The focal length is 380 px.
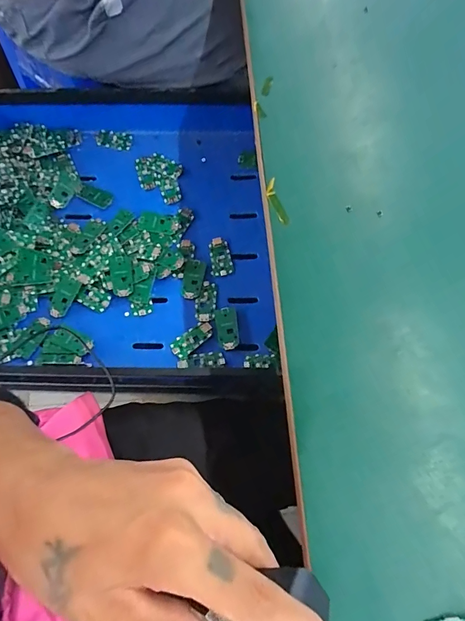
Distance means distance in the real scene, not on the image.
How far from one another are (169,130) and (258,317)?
372mm

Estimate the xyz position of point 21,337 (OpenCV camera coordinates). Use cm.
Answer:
(-30.6, 4.0, 53.5)

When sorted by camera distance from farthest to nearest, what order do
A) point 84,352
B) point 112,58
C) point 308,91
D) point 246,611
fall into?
point 112,58
point 84,352
point 308,91
point 246,611

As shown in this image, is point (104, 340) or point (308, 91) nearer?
point (308, 91)

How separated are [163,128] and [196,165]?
3.54 inches

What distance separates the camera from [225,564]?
14.4cm

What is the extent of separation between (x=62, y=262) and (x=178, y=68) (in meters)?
0.353

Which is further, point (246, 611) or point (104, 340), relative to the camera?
point (104, 340)

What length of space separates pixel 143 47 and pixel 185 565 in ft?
2.148

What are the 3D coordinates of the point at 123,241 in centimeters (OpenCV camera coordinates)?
(-17.3, -10.9, 59.5)

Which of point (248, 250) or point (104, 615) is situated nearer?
point (104, 615)

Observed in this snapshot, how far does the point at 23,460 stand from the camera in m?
0.185

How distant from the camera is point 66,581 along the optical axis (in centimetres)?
14.7

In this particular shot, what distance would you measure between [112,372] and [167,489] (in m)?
0.301

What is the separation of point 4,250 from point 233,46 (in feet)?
1.510

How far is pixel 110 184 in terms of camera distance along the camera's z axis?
63.9cm

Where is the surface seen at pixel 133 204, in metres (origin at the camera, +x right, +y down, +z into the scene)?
(-0.164, -0.174, 0.621)

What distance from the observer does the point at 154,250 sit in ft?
1.883

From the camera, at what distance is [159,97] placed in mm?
611

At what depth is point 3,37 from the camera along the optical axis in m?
0.716

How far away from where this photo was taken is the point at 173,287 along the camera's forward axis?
567 mm

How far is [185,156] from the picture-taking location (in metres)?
0.649

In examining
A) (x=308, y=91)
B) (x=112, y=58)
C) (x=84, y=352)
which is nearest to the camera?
(x=308, y=91)
